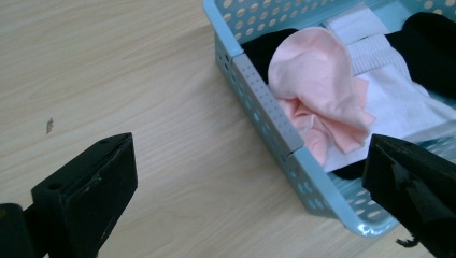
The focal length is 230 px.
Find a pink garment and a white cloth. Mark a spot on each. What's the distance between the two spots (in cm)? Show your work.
Pink garment: at (321, 95), depth ≈ 20.4 cm
White cloth: at (415, 119), depth ≈ 22.3 cm
Difference in the image plane ≈ 10.1 cm
Depth difference = 22.3 - 20.4 = 1.9 cm
Straight-line distance = √(difference in the image plane² + depth difference²) = √(10.1² + 1.9²) = 10.3 cm
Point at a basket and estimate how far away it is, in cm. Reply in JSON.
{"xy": [335, 198], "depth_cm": 14.0}
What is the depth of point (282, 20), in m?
0.27
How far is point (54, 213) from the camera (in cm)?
5.5
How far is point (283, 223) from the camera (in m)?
0.21
